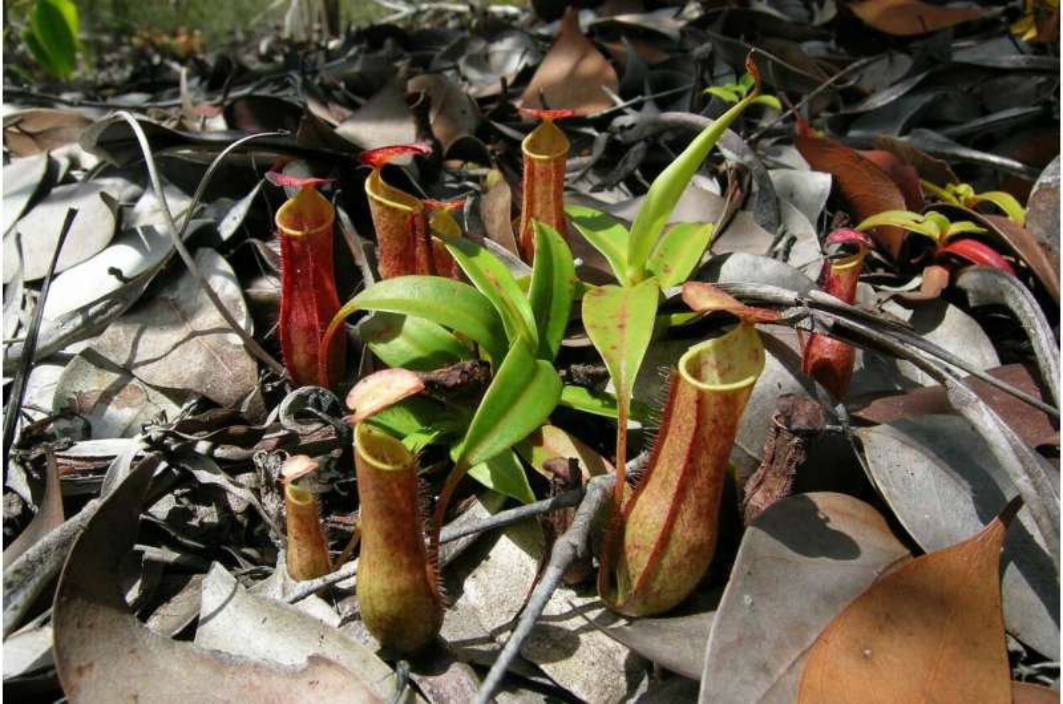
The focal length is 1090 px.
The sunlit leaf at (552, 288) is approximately 1.3 cm in width.
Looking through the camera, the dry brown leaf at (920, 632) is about 23.3 cm away.
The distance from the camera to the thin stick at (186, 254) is 30.1 cm.
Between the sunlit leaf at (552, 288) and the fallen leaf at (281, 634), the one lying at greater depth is the sunlit leaf.
